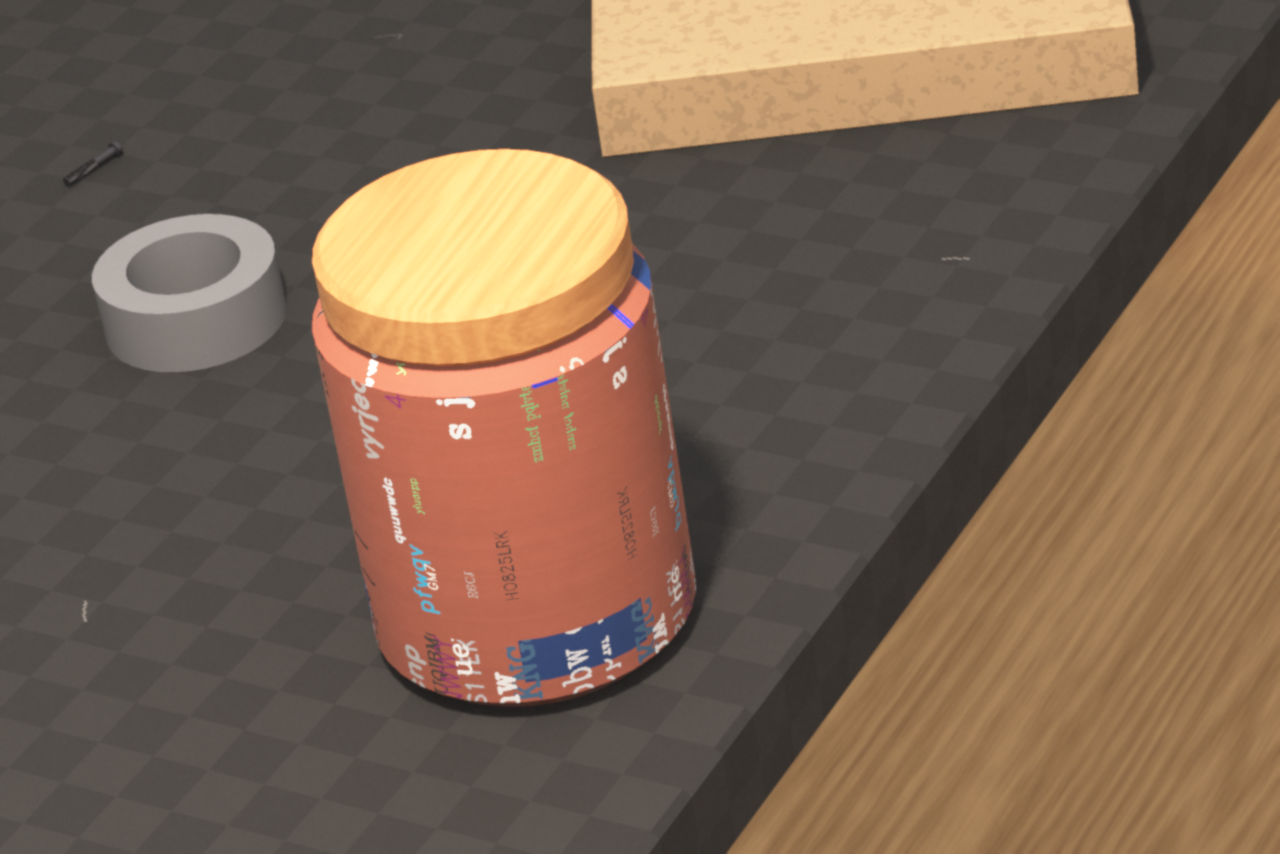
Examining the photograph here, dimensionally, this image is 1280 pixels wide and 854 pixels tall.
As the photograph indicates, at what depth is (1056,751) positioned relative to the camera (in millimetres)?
2410

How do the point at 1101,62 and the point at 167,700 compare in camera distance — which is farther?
the point at 1101,62

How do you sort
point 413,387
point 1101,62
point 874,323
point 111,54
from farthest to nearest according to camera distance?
point 111,54, point 1101,62, point 874,323, point 413,387

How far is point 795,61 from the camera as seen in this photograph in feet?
3.799

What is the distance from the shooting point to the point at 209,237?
1132 mm

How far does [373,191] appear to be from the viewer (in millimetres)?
950

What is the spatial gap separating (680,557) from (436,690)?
66mm

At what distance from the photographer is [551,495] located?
0.928m

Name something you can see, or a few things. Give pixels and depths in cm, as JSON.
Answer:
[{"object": "bolt", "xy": [94, 163], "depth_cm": 120.4}]

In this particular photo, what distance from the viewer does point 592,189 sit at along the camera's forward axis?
93.8cm

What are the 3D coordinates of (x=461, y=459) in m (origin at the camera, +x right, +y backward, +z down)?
(-0.040, -0.920, 0.007)

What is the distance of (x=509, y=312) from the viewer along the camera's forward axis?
35.54 inches

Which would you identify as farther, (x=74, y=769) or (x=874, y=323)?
(x=874, y=323)

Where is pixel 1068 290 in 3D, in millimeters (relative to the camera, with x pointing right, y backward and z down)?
(115, -1088, -36)

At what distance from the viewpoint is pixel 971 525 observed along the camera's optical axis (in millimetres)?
2608

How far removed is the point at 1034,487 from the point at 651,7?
1469 millimetres

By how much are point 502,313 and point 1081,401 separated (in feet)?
6.014
